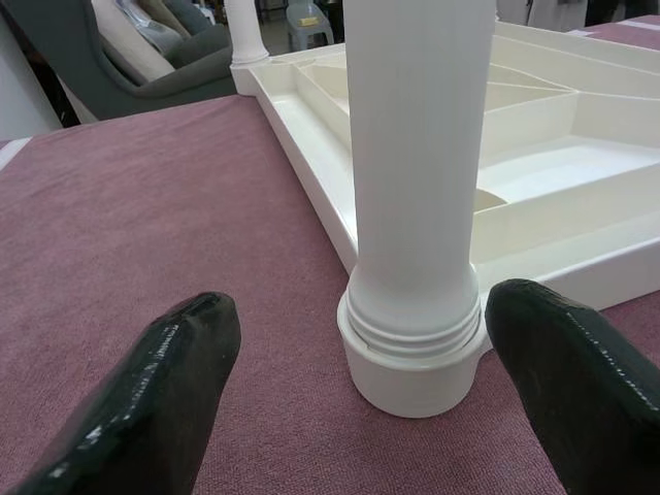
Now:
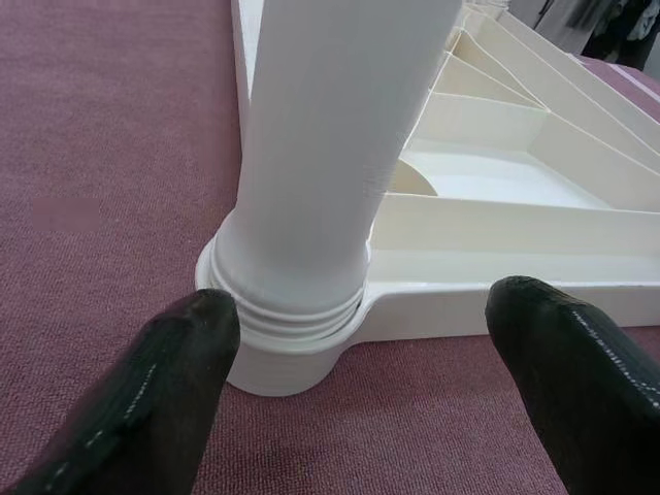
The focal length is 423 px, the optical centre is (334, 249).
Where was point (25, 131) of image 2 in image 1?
[160, 269]
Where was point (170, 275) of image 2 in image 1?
[309, 343]
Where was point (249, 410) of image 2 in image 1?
[417, 433]
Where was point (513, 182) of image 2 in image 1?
[570, 166]
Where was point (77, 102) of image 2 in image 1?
[186, 234]
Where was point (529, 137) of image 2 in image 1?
[569, 121]
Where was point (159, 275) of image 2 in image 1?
[301, 346]
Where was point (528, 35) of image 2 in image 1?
[525, 32]
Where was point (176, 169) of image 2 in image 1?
[279, 259]
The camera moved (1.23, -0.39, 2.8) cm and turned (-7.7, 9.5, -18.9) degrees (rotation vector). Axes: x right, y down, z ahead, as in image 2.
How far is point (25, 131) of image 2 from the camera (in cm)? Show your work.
Same point in image 1: (160, 269)
Lens distortion: small
Without the rotation = (160, 269) rotated by (7.7, -9.5, 18.9) degrees = (83, 136)
Shift in x = 83 - 25 = 58 px
Pixels from centre = 83 - 334 = -251 px
Depth = (focal length * move right - pixels from centre * move ahead) / shift = (423 * 1.23 - (-251) * 2.8) / 58 = (520.29 - (-702.8)) / 58 = 1223.09 / 58 = 21.1 cm
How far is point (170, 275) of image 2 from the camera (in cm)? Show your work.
Same point in image 1: (309, 343)
Lens distortion: small
Without the rotation = (309, 343) rotated by (7.7, -9.5, 18.9) degrees = (219, 263)
Shift in x = 219 - 170 = 49 px
Pixels from centre = 219 - 334 = -115 px
Depth = (focal length * move right - pixels from centre * move ahead) / shift = (423 * 1.23 - (-115) * 2.8) / 49 = (520.29 - (-322)) / 49 = 842.29 / 49 = 17.2 cm
